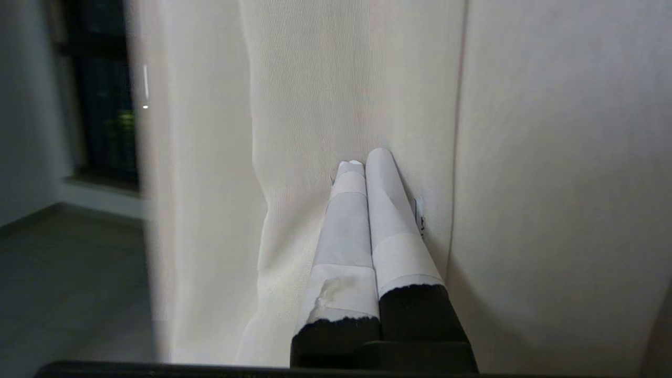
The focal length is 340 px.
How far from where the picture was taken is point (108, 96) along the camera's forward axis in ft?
6.783

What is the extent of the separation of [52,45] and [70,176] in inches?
30.72

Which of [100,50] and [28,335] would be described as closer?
[28,335]

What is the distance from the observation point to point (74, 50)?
1.949 meters

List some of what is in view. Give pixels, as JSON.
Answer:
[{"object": "curtains", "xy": [315, 95]}]

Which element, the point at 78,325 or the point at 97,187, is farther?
the point at 97,187

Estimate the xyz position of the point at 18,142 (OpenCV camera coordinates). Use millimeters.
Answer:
(-1815, -276, 1901)

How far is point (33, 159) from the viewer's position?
199.3cm

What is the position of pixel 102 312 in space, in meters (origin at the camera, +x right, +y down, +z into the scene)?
(-1.108, 0.579, 1.576)

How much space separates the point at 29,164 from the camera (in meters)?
1.980

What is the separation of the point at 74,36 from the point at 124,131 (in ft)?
1.900

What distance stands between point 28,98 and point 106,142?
43.2cm

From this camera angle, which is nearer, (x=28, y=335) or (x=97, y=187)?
(x=28, y=335)

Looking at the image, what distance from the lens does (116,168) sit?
2.256 meters

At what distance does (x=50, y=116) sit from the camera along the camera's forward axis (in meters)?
1.995

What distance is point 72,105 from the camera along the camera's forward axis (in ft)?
6.681

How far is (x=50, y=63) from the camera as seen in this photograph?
6.273ft

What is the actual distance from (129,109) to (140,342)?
1.395 metres
